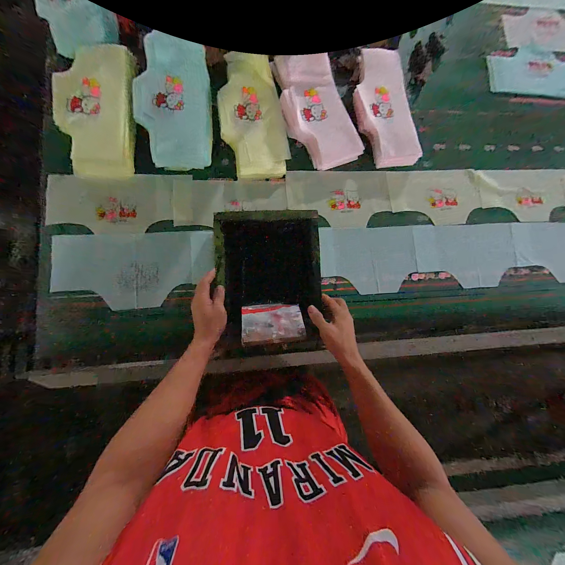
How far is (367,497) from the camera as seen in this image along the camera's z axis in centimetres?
24.9

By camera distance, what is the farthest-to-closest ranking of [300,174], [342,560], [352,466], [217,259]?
[300,174] → [217,259] → [352,466] → [342,560]

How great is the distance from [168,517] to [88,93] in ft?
2.496

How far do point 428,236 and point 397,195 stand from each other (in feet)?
0.430

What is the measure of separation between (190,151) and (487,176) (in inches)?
30.99

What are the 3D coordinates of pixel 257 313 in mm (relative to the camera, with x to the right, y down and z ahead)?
(-53, 65, 501)

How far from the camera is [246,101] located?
0.571 metres

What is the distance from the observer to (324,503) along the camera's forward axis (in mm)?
242

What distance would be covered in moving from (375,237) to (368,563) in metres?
0.557

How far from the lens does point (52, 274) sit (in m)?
0.497

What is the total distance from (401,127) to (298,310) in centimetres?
52.9

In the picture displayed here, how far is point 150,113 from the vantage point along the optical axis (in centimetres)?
52.5

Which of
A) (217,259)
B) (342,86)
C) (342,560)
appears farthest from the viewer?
(342,86)

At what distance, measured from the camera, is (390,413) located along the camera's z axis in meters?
0.393

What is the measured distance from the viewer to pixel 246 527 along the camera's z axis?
0.670 ft

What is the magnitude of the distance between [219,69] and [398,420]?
85.1cm

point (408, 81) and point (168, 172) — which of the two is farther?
point (408, 81)

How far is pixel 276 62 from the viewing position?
0.578m

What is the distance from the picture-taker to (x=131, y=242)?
1.740ft

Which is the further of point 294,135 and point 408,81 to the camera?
point 408,81

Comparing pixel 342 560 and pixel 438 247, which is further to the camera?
pixel 438 247

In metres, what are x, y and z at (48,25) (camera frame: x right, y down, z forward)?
(-0.532, -0.586, 0.542)

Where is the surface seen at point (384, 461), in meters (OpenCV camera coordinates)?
(0.156, 0.274, 0.365)
